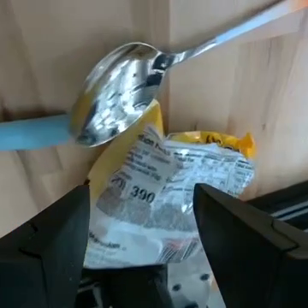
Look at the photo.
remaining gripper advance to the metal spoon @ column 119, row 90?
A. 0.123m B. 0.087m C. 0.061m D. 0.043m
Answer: D
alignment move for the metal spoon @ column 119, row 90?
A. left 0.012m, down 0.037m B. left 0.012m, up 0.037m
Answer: B
